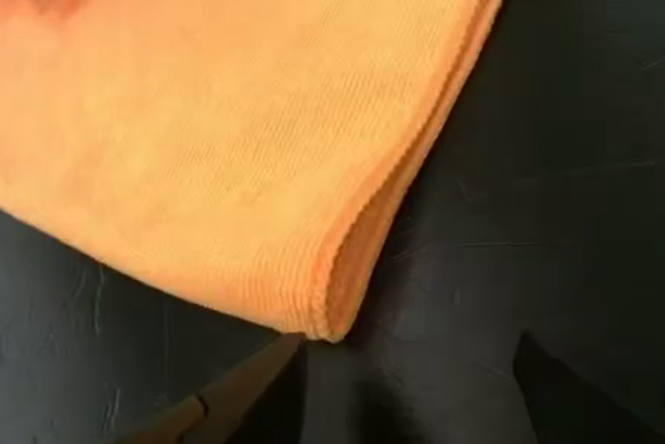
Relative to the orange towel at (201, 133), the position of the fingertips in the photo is lower.
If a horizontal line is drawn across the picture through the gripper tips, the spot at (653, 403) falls below it.
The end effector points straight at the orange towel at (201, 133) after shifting 6.5 centimeters left and 4.5 centimeters up.
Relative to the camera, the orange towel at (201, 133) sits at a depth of 15.4 centimeters.
